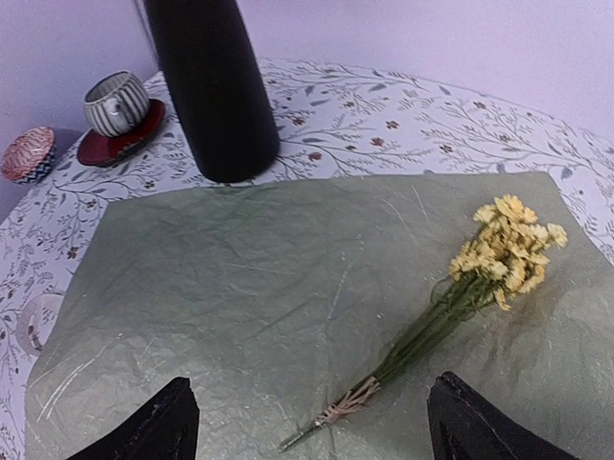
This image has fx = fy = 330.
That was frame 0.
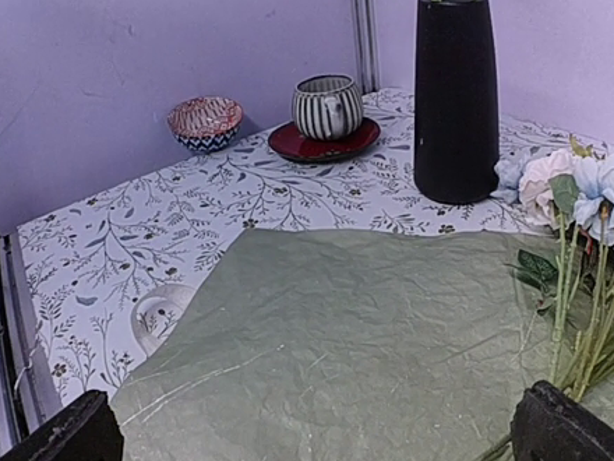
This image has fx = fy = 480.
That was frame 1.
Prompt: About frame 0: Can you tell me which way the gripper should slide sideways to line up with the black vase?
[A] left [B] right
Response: A

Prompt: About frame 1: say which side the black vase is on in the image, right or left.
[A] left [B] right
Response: B

